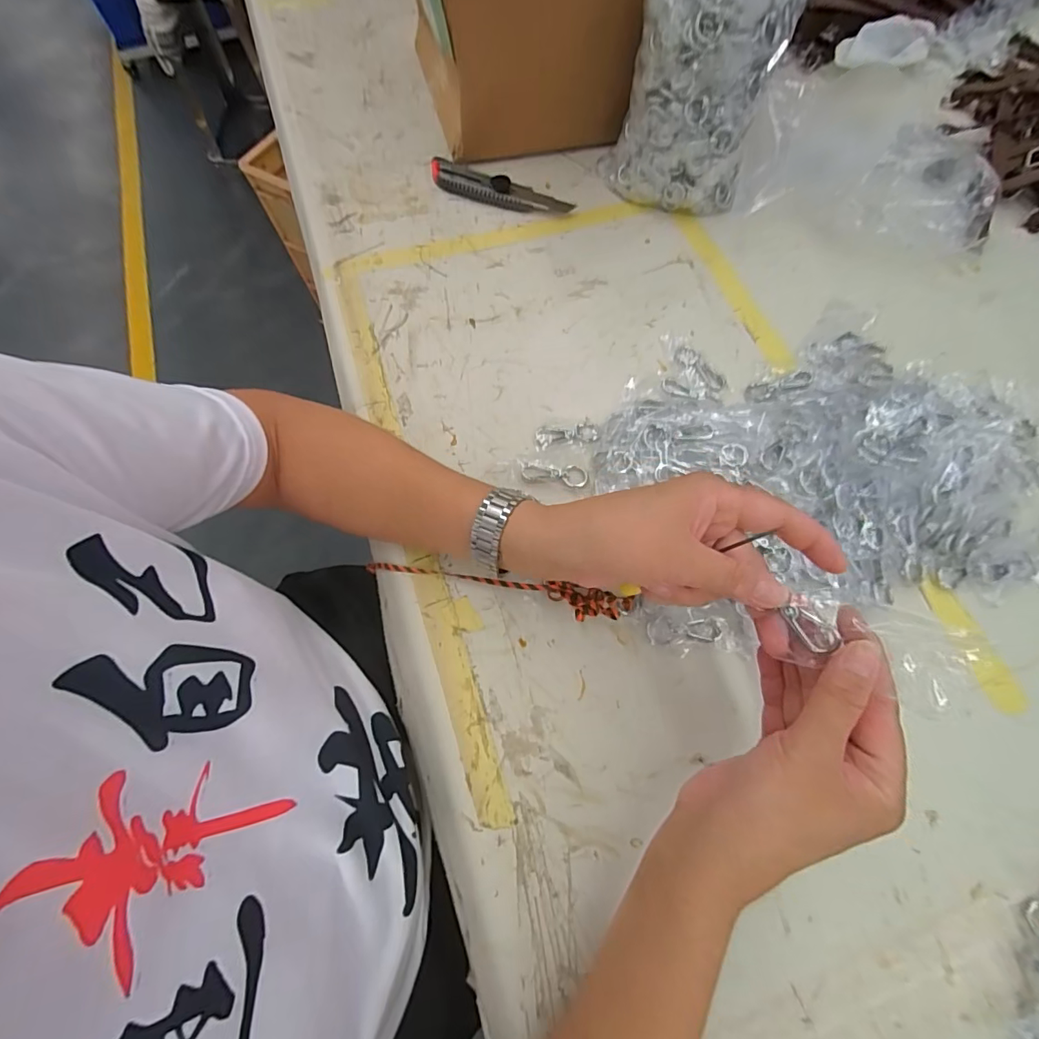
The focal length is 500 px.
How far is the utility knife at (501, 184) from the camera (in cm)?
55.7
